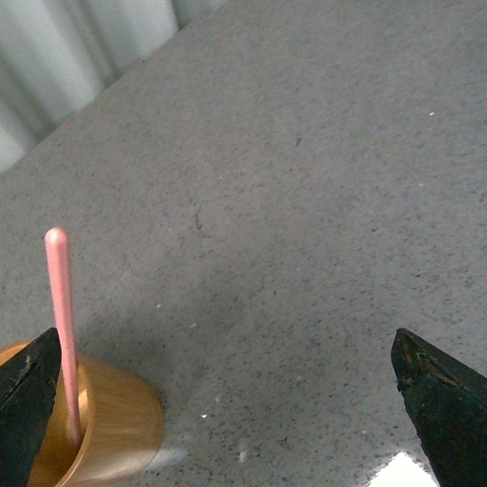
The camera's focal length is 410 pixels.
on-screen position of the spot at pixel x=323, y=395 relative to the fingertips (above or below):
below
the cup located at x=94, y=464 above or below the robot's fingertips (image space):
below
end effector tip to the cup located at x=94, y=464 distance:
150 millimetres
